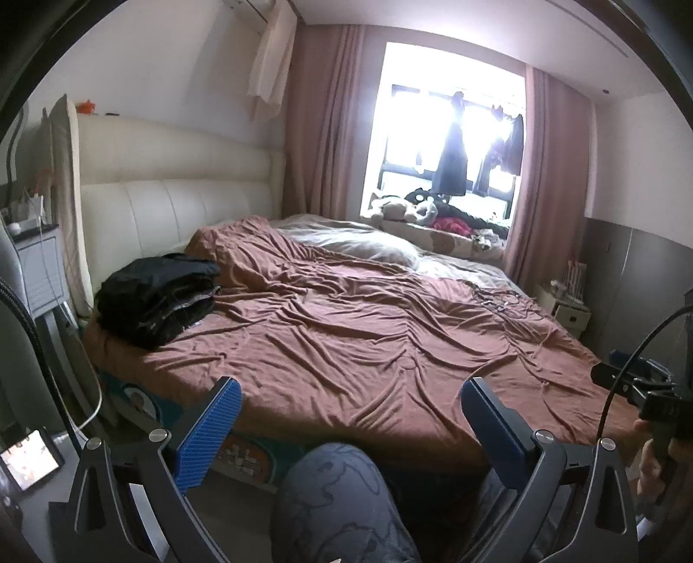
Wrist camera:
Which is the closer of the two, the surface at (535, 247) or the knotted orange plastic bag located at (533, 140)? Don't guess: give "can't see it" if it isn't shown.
can't see it
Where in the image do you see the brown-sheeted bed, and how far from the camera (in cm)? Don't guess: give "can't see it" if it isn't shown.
(368, 347), 66 centimeters
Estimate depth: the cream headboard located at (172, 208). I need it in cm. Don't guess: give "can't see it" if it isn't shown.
around 87 centimeters
